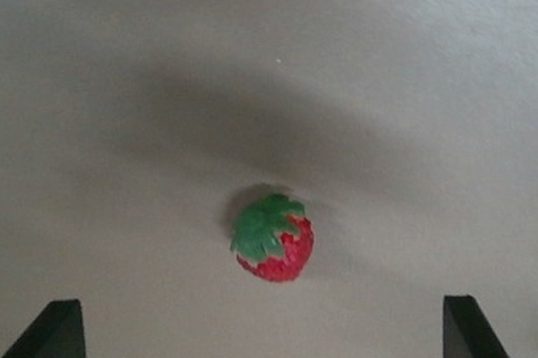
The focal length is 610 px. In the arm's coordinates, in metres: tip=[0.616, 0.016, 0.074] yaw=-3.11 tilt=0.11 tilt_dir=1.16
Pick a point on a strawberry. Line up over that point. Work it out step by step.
Strawberry: pixel (272, 237)
Where the gripper would land: (283, 211)
Error right in the picture: about -0.003 m
Error up in the picture: about -0.007 m
Picture right, in the arm's axes = (cos(yaw), sin(yaw)) = (cos(-3.11), sin(-3.11)) = (-1.000, -0.032)
Picture up, in the arm's axes = (-sin(yaw), cos(yaw)) = (0.032, -1.000)
Move = error right * picture right + error up * picture up = -0.003 * (-1.000, -0.032) + (-0.007) * (0.032, -1.000) = (0.003, 0.007) m
Target = tip + move = (0.616, 0.016) + (0.003, 0.007) = (0.619, 0.023) m
Distance to move = sqrt(0.003^2 + 0.007^2) = 0.008 m
Already lined up (within 0.02 m)? 0.008 < 0.02, so yes
